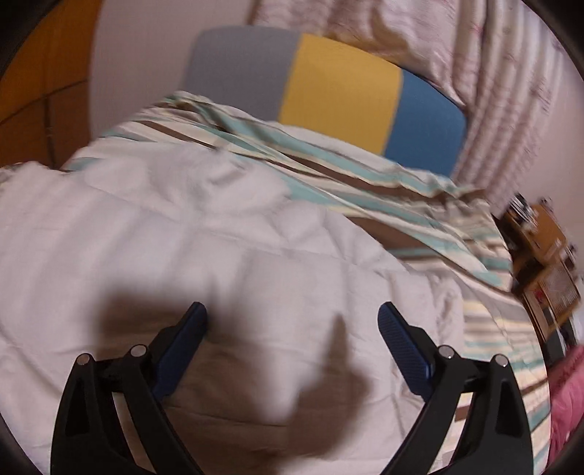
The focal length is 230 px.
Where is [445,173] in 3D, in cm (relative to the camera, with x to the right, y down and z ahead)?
(65.7, -30.1, 75.7)

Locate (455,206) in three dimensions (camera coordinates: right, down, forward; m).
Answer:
(0.567, -0.130, 0.619)

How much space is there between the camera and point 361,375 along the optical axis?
11.9cm

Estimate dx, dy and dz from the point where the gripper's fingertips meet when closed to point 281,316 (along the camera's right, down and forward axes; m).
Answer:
(-0.007, 0.007, 0.001)

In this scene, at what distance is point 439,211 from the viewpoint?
63.1 centimetres

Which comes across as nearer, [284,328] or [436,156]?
[284,328]

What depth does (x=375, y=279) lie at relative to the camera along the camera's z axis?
18.3 cm

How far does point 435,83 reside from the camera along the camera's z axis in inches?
23.23

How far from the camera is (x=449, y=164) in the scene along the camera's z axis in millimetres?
736

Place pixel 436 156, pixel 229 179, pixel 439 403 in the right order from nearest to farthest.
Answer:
pixel 439 403
pixel 229 179
pixel 436 156

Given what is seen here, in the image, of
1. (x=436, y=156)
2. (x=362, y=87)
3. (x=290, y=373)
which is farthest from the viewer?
(x=436, y=156)

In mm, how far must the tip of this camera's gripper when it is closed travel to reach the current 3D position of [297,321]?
11

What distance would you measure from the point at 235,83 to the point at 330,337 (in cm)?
76.2

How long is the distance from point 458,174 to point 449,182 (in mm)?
172

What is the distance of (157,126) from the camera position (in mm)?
425

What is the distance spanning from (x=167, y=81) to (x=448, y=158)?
1.375 m

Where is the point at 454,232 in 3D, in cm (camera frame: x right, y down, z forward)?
(47.1, -3.3, 52.4)

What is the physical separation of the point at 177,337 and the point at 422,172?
0.906m

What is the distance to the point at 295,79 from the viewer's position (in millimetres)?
579

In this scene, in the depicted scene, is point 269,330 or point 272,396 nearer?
point 272,396

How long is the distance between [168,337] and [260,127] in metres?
0.654

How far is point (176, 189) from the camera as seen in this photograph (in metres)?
0.190

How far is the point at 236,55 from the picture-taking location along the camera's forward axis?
0.528m

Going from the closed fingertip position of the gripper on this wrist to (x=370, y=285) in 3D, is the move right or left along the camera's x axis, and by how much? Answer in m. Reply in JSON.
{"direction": "right", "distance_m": 0.064}

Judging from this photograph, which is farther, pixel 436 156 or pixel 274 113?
pixel 436 156

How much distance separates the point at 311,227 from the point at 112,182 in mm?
230

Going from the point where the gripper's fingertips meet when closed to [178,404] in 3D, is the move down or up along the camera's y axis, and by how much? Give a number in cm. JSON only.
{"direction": "down", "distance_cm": 4.2}
